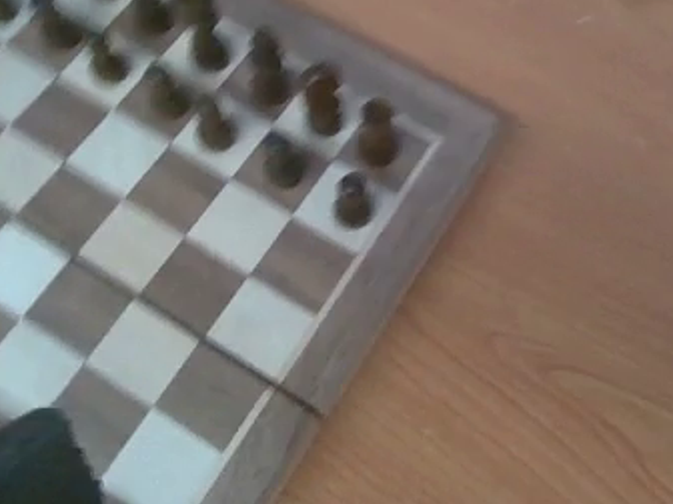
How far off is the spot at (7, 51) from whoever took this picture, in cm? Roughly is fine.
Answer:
It's about 35 cm away.
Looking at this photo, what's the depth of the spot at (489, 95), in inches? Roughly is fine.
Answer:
The camera is 14 in from the spot at (489, 95).
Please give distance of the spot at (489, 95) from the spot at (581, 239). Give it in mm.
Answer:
My estimate is 82 mm.
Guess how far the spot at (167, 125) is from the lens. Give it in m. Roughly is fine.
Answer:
Depth: 0.33 m.
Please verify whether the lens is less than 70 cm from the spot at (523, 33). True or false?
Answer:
true
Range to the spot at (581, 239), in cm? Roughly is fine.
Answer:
Depth: 34 cm.
